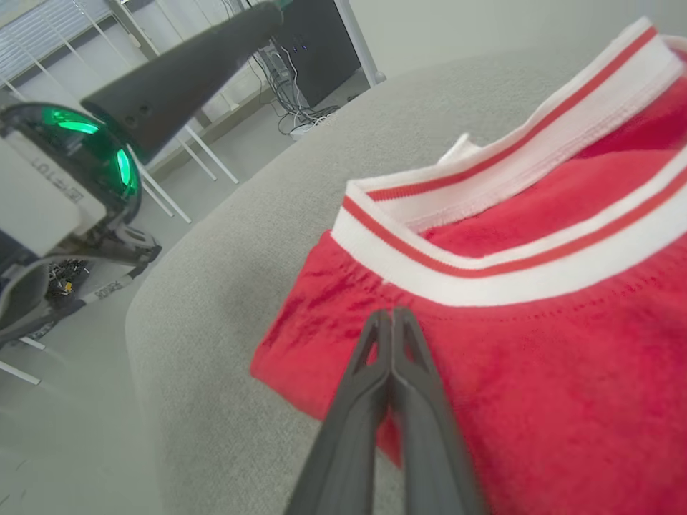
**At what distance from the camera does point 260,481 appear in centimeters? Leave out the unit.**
15.5

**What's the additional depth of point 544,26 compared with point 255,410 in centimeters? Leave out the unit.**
42.6

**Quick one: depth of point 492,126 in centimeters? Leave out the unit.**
25.1

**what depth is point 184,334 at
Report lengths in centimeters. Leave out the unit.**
29.6

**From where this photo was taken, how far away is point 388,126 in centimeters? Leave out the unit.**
33.8

